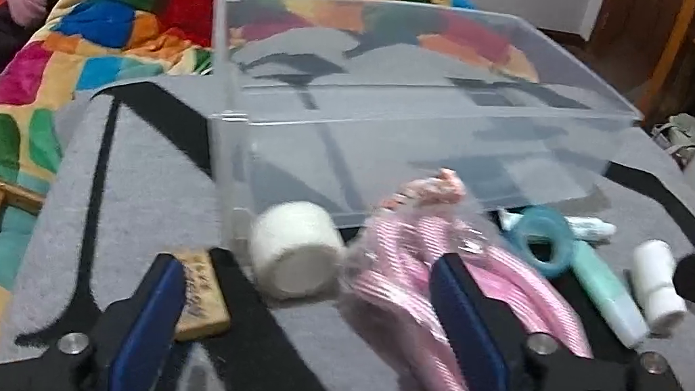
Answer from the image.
What's the grasp width for the white gauze roll near [293, 251]? A rough figure will do.

approximately 39 mm

What distance is the white gauze roll near [293, 251] from the camera at? A rough figure will do.

approximately 160 mm

Say the depth of the wooden tag near [202, 298]. A rough figure will do.

approximately 160 mm

I'm wondering how far the wooden tag near [202, 298] is from the white gauze roll near [293, 251]. A rough figure will do.

approximately 44 mm

